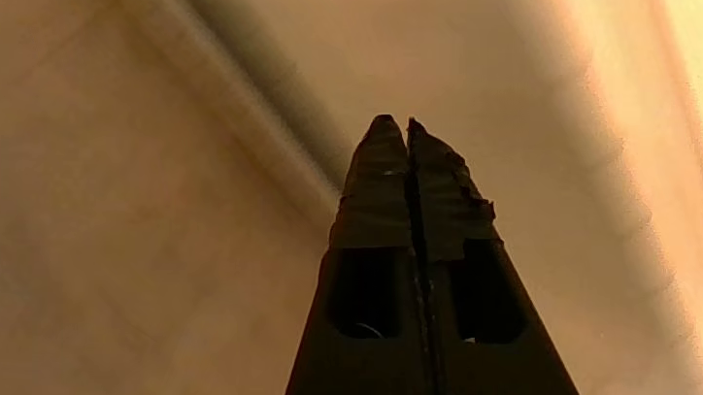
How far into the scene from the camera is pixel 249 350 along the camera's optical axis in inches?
24.33

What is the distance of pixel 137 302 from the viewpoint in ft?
1.777

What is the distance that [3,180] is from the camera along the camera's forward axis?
0.467m

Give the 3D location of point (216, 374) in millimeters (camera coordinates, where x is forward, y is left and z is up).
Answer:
(596, 128, -167)

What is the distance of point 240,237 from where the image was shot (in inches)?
23.69

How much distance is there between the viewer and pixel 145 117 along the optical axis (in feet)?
1.750

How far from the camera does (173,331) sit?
565 mm

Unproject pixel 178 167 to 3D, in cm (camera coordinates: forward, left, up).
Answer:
(55.4, 15.4, 2.7)

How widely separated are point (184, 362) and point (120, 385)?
0.192ft

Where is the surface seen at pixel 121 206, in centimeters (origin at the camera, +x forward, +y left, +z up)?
(52.6, 19.3, -0.7)

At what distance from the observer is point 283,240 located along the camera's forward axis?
633 millimetres

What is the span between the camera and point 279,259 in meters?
0.632

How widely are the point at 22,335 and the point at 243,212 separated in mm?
212

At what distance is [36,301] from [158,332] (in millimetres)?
108

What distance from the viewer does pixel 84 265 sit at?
1.675ft

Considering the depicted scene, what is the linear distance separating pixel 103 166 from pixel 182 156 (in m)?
0.070

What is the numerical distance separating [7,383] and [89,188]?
162mm
